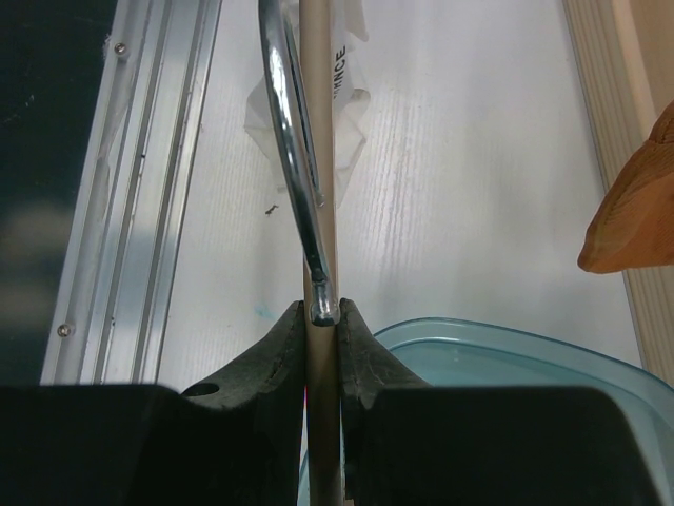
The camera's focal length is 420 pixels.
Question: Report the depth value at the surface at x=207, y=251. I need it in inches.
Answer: 14 inches

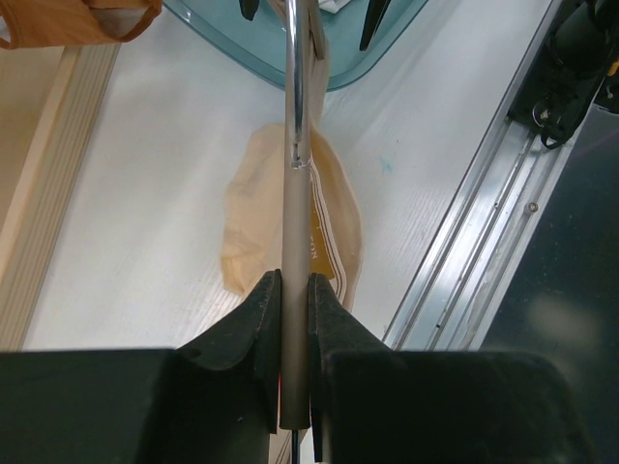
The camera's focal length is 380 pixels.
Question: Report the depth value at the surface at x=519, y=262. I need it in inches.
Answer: 15 inches

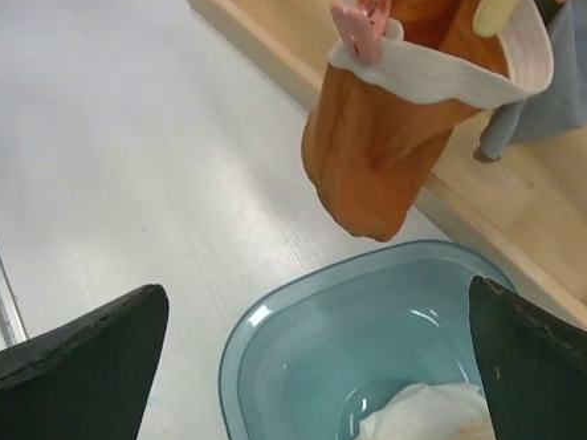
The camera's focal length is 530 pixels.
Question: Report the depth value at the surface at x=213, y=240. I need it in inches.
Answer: 21 inches

